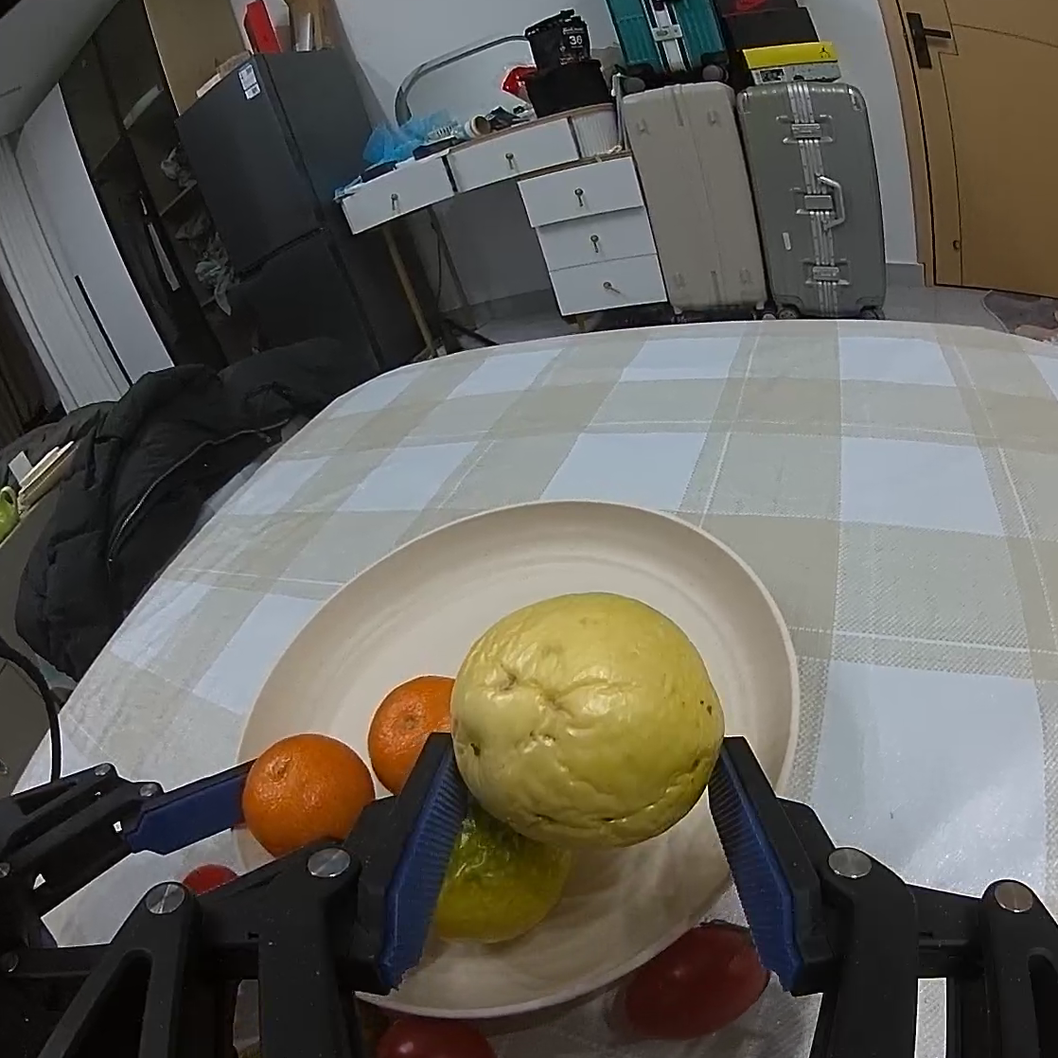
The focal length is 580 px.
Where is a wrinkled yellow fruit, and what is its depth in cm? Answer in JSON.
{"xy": [584, 709], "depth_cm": 10.2}
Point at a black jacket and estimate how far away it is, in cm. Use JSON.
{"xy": [147, 469], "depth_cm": 67.1}
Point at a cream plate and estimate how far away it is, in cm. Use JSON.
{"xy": [410, 615], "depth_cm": 27.1}
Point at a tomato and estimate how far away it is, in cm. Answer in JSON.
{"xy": [710, 974], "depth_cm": 12.3}
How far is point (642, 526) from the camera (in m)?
0.252
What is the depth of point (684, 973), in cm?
12.4
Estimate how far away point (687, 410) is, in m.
0.365
